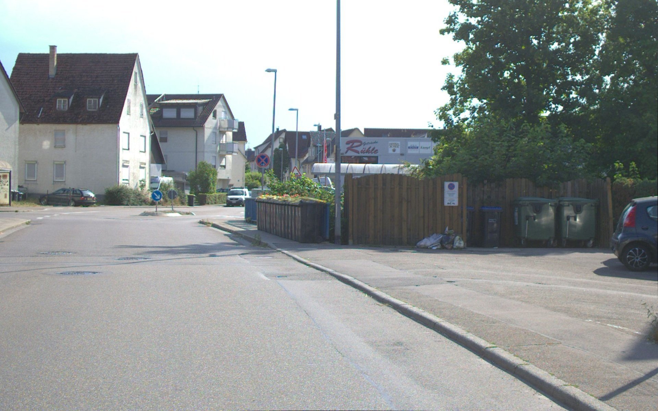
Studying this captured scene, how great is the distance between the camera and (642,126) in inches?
1523

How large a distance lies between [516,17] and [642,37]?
430 centimetres

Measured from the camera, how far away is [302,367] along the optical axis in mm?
10404

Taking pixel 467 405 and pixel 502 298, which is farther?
pixel 502 298

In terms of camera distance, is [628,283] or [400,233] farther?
[400,233]

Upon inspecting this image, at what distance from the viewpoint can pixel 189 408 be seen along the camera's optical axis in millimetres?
8543

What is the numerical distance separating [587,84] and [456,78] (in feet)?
16.5

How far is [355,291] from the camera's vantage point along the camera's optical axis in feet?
58.5

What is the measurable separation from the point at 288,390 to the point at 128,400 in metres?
1.25

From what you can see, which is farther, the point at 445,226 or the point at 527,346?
the point at 445,226

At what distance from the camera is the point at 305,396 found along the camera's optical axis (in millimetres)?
9030

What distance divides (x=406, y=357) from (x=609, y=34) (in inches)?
1250

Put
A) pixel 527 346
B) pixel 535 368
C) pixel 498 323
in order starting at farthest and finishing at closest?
pixel 498 323, pixel 527 346, pixel 535 368

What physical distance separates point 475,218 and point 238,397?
21.2 metres

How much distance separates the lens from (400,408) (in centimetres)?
862

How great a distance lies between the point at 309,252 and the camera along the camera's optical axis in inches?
1029

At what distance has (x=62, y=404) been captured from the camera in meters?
8.74

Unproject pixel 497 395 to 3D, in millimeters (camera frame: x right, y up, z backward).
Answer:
(1325, -1496, -9108)

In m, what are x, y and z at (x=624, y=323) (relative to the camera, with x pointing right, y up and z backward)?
(3.29, -1.34, -12.98)

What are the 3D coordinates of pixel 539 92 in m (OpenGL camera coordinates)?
(7.11, 3.59, -39.19)

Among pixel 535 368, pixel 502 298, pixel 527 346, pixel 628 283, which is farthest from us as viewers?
pixel 628 283

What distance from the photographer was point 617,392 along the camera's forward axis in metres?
8.84

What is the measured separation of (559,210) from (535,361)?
20.8m
